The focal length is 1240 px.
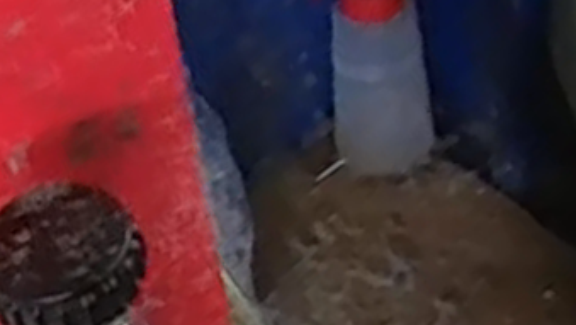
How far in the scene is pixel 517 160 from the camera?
0.629m

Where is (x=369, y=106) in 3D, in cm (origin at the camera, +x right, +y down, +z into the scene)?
(4.3, -2.9, 65.2)

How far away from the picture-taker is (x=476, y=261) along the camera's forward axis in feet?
2.030

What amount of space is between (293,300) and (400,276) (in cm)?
5.4

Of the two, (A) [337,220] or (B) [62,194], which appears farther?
(A) [337,220]

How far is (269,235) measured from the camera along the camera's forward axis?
0.630 metres

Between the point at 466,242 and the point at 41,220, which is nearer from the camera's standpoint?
the point at 41,220

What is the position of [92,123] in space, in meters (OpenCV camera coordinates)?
(-0.026, -0.005, 0.164)

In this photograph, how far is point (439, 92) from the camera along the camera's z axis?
0.676m

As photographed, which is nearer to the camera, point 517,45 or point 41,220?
point 41,220

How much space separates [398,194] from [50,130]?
19.73 inches

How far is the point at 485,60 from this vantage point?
62.2cm

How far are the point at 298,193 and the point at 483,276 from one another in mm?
107

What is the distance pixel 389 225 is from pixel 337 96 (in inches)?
2.91

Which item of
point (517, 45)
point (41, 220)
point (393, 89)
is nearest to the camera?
point (41, 220)

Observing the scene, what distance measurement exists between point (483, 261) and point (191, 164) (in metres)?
0.458

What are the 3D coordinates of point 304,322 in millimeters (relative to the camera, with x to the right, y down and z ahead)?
(8, 78, 607)

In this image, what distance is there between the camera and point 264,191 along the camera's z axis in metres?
0.637

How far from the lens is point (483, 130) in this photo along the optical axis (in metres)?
0.651

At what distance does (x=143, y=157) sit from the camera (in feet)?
0.563

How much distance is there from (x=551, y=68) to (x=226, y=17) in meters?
0.156

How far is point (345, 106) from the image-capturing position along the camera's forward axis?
65.8 centimetres

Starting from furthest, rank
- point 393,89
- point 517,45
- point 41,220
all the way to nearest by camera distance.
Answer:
point 393,89 > point 517,45 > point 41,220
